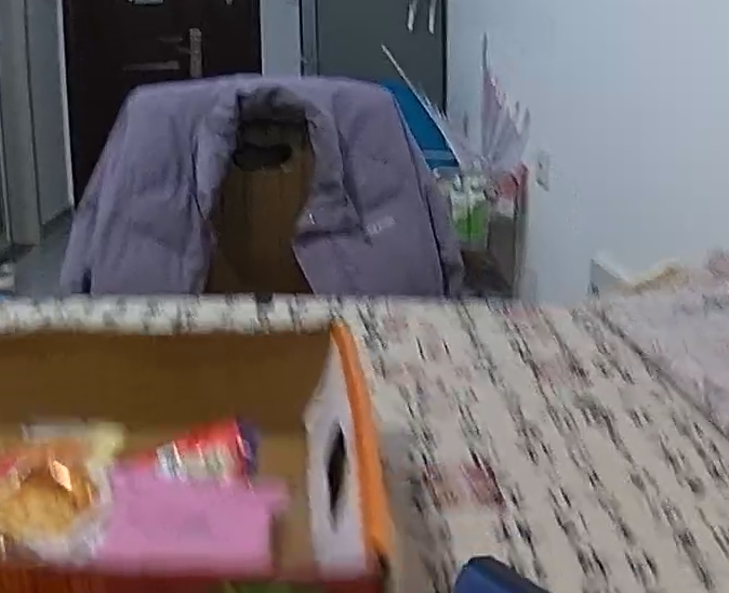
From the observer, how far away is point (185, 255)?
1.237 meters

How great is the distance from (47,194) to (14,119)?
0.640 meters

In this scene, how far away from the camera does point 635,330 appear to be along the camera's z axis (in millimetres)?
679

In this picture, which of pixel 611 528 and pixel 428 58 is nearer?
pixel 611 528

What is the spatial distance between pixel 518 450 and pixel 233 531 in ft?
0.781

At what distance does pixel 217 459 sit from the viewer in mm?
370

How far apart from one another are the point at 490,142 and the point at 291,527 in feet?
7.190

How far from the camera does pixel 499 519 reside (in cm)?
39.8

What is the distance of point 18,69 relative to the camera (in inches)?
150.47

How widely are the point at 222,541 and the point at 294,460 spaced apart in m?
0.169

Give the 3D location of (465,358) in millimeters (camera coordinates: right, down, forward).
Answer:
(78, 46, 617)

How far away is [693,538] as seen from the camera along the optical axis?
385 millimetres

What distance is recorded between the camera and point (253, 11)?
181.56 inches

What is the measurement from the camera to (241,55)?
4666 mm

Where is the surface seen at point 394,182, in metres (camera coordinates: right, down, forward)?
(0.050, -0.179, 1.268)

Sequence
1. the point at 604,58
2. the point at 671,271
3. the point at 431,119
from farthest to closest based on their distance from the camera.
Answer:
the point at 431,119, the point at 604,58, the point at 671,271

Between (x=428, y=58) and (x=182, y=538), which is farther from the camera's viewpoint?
(x=428, y=58)
